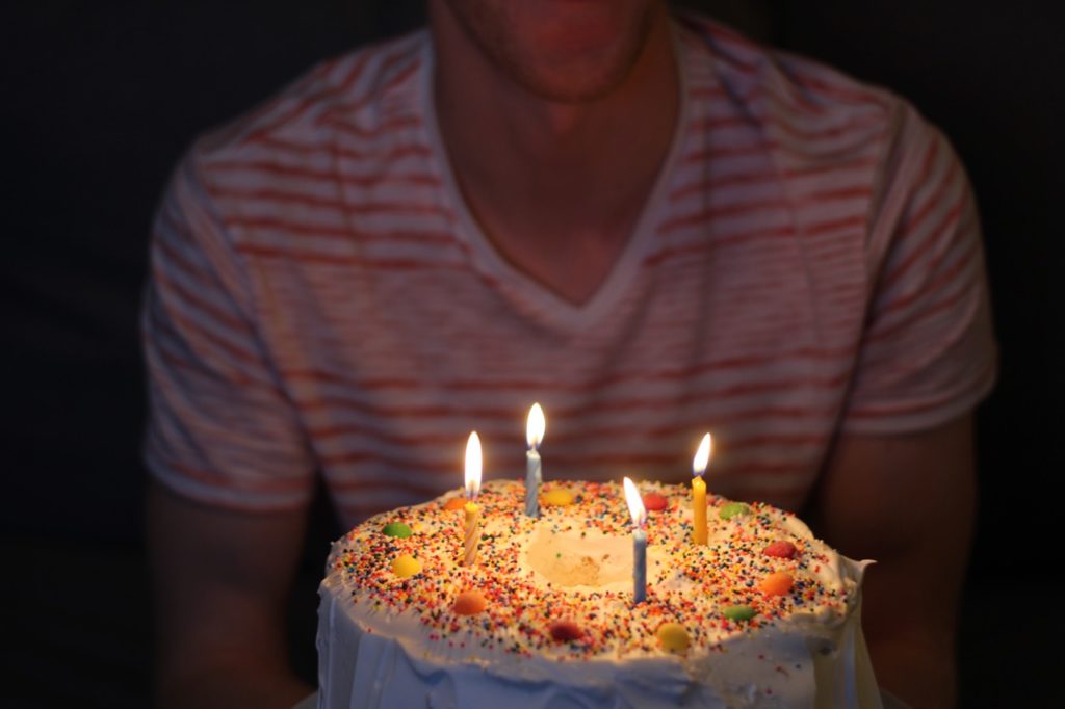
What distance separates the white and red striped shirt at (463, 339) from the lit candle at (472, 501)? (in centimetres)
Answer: 33.3 centimetres
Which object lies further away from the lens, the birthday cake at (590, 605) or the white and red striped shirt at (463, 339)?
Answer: the white and red striped shirt
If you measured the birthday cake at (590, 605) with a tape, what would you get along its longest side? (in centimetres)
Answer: 21.9 centimetres
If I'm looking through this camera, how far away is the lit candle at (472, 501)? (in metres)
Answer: 0.899 metres
